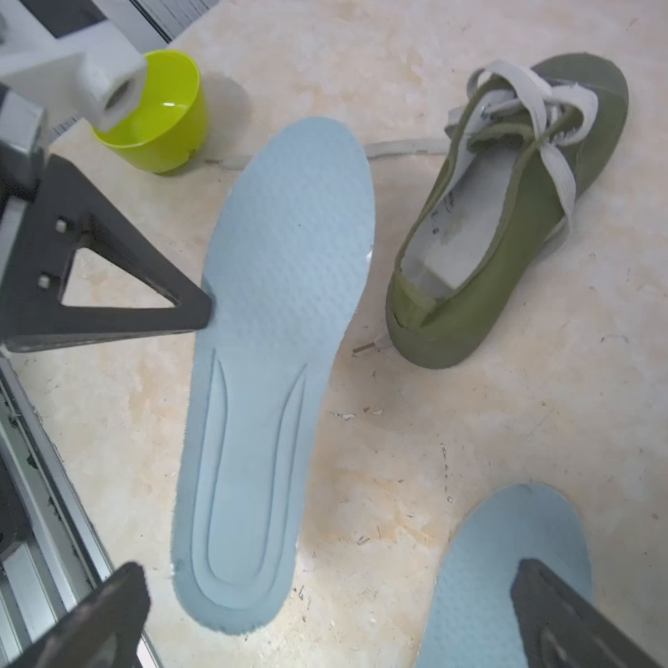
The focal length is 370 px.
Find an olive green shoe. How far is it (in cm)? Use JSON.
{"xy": [540, 121], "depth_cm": 20.8}
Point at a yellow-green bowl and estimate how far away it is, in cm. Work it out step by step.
Location: (158, 137)
Edge pixels: (130, 162), (197, 65)
Size in pixels = √((197 − 130)² + (162 − 65)²) = 118 px
Real size ≈ 10.3 cm
Depth = focal length × real size ÷ size in pixels = 370 × 10.3 ÷ 118 = 32.3 cm
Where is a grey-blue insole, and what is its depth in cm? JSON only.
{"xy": [288, 258], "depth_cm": 16.5}
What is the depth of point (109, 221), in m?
0.141
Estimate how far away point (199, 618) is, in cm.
14.4
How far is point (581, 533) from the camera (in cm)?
21.3
